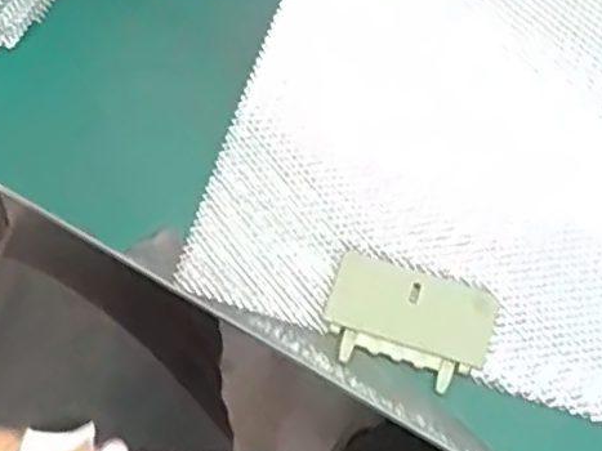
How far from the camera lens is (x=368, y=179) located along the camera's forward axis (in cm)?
43.0

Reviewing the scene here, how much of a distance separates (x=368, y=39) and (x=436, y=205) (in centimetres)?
11.1

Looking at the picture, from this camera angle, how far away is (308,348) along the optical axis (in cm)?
40.8

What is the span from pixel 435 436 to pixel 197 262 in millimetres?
155

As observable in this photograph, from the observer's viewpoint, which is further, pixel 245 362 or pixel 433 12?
pixel 245 362

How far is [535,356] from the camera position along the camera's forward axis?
0.395m

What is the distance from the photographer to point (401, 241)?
0.417 metres

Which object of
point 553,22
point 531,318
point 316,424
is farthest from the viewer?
point 316,424

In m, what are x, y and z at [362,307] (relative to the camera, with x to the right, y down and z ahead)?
(0.033, 0.043, 0.407)

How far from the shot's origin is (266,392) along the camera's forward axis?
1.099 m

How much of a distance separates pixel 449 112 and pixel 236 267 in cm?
15.0

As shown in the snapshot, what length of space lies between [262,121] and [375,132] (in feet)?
0.213

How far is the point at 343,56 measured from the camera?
1.477ft

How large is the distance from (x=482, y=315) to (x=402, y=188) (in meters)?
0.082

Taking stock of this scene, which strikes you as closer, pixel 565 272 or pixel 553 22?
pixel 565 272

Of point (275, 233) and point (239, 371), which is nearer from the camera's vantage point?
point (275, 233)

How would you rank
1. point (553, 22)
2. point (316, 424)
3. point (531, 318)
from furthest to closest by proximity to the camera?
point (316, 424) → point (553, 22) → point (531, 318)

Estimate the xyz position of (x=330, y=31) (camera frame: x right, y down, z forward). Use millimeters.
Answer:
(18, -114, 453)

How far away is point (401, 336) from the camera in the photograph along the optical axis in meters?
0.400

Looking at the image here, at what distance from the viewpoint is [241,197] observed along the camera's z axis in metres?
0.426

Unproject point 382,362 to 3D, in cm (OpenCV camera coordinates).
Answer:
(4.2, 7.1, 40.0)

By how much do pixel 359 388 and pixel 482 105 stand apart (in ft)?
0.575

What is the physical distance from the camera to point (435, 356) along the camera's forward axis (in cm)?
39.7
